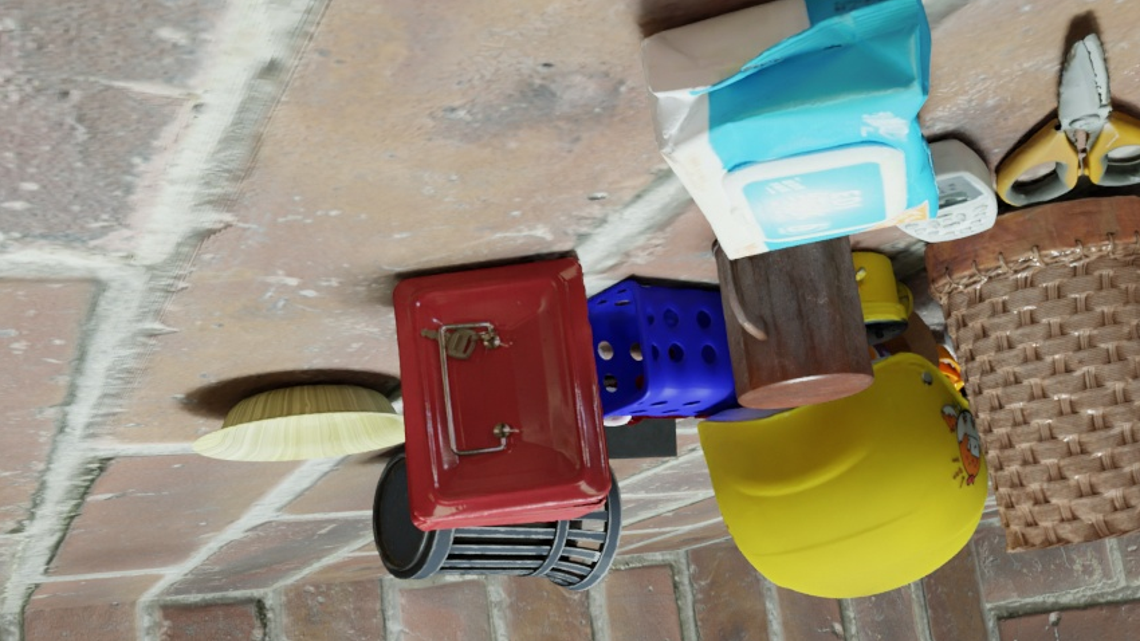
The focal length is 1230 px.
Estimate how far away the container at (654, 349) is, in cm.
88.1
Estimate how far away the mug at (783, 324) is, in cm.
76.9
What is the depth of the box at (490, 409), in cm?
80.2
